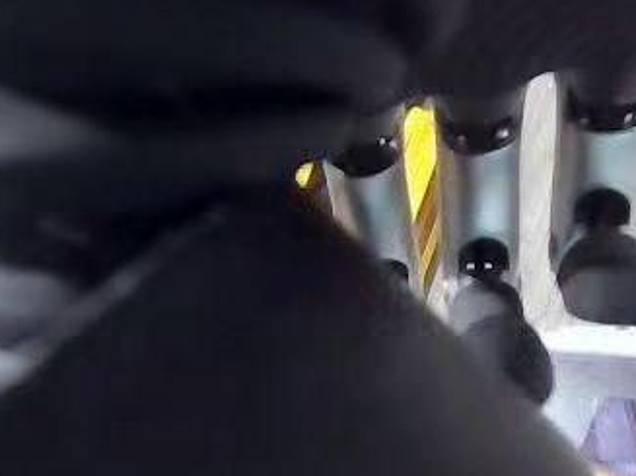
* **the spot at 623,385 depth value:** 38 centimetres
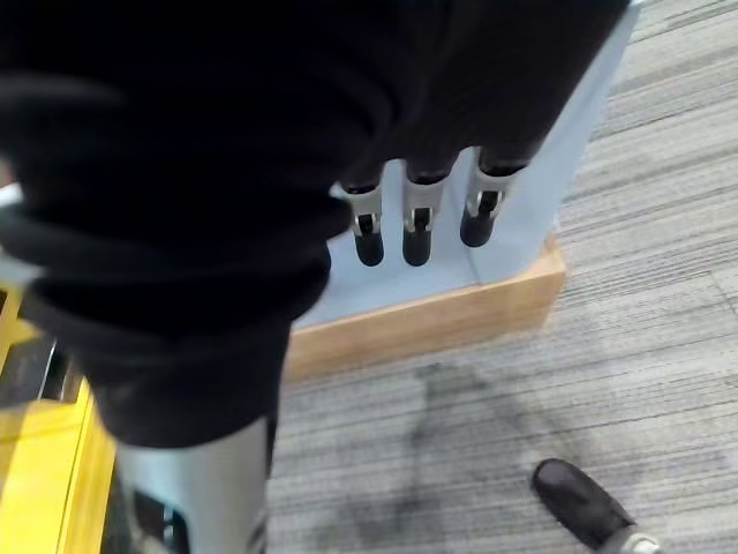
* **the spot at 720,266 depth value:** 54 centimetres
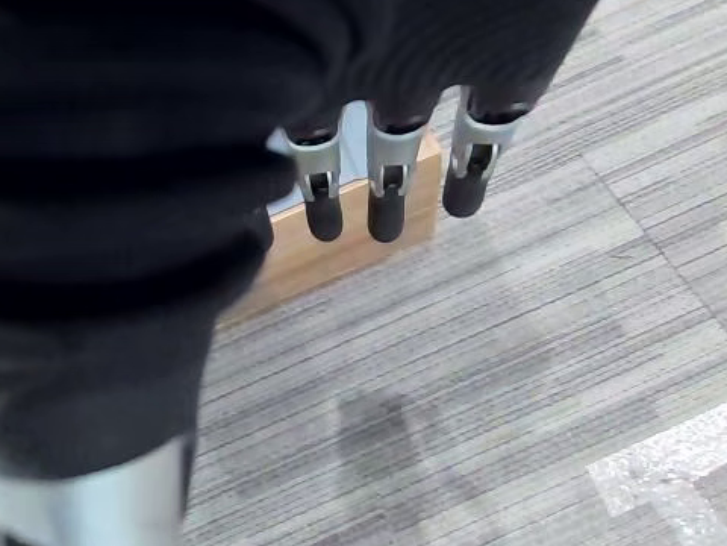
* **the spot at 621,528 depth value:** 54 centimetres
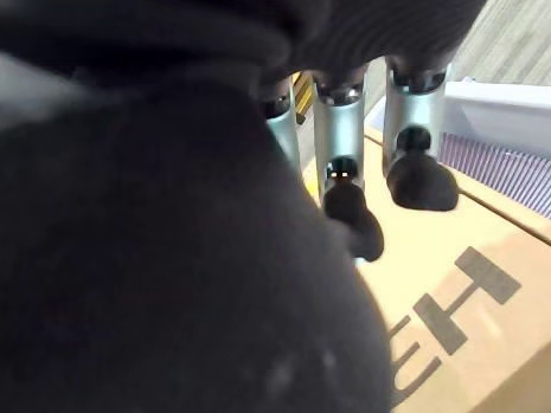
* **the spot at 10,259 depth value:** 4 centimetres
